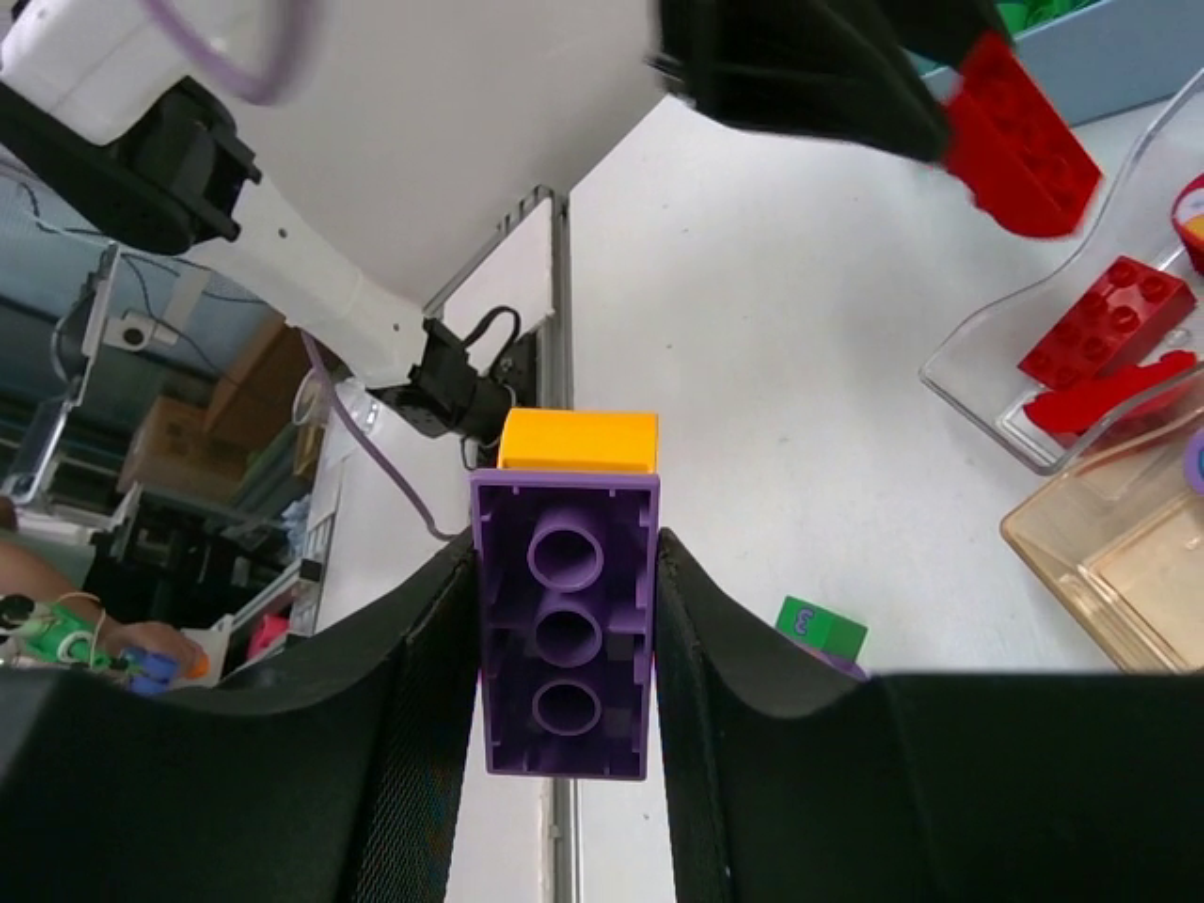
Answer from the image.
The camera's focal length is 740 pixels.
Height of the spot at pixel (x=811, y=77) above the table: 21 cm
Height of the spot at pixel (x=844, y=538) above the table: 0 cm
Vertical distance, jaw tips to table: 27 cm
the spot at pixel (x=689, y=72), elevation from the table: 23 cm
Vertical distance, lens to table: 35 cm
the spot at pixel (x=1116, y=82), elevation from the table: 3 cm
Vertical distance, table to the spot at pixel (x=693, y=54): 24 cm
